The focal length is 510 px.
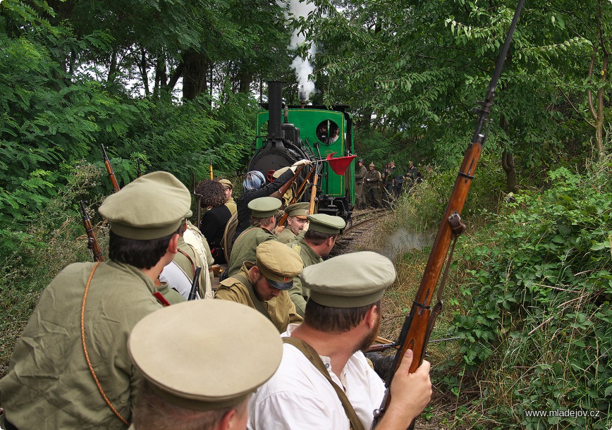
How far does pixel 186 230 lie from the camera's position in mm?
4207

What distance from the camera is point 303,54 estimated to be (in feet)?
24.4

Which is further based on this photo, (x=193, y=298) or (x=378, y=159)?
(x=378, y=159)

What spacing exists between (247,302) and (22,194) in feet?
10.9

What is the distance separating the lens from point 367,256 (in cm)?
197

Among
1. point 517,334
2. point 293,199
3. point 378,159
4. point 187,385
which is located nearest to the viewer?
point 187,385

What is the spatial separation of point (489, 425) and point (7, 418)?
3.17 m

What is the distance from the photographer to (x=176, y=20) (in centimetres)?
867

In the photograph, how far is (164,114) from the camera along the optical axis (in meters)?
9.26

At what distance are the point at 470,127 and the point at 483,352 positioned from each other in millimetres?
3277

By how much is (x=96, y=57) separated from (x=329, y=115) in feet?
15.7

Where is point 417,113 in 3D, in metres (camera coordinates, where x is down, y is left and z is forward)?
(-1.25, -1.38, 6.29)

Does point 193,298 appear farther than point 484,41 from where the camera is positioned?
No

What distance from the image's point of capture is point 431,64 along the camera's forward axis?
6.53 metres

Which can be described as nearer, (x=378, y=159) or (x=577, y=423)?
(x=577, y=423)

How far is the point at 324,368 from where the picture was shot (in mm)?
1773

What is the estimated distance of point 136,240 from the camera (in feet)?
6.24

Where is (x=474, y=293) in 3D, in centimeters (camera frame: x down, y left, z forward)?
(71, -152, 457)

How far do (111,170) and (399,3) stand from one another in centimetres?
462

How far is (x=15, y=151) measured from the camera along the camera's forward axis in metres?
5.40

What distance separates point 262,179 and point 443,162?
241 centimetres

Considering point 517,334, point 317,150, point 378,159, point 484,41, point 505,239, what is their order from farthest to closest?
1. point 378,159
2. point 317,150
3. point 484,41
4. point 505,239
5. point 517,334

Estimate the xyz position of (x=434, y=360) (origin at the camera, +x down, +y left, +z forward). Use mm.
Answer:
(1290, -1134, 4504)
